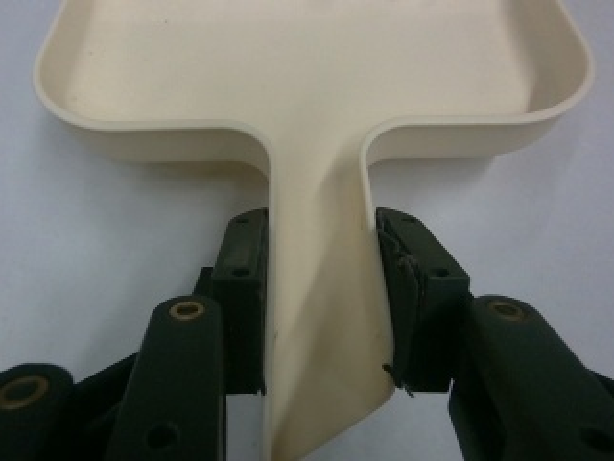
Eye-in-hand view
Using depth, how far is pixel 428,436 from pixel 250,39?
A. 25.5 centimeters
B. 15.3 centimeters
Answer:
B
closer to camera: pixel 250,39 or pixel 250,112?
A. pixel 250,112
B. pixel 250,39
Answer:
A
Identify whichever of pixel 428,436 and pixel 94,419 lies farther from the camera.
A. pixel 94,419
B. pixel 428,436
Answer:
B
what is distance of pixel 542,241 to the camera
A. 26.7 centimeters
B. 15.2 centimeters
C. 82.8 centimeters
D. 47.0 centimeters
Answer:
B
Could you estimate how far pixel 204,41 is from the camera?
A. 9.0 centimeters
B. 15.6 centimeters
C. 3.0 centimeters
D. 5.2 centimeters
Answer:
B
